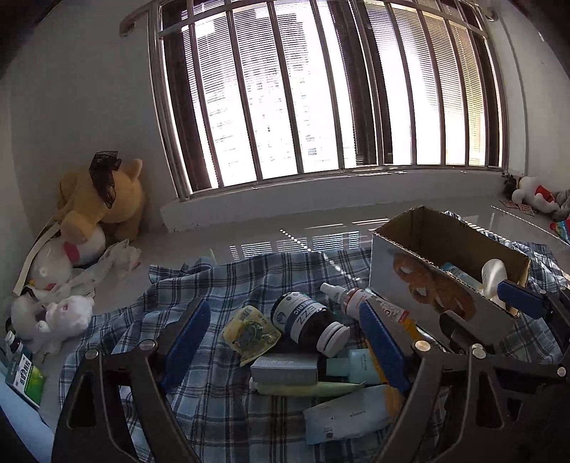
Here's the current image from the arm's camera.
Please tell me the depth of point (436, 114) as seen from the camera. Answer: 46.8 cm
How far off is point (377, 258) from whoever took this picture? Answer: 26.5 cm
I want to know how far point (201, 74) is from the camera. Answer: 45.4 cm
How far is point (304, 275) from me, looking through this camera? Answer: 36.0 cm
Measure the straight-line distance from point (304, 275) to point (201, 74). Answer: 59.9 cm
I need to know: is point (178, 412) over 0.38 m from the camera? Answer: Nope
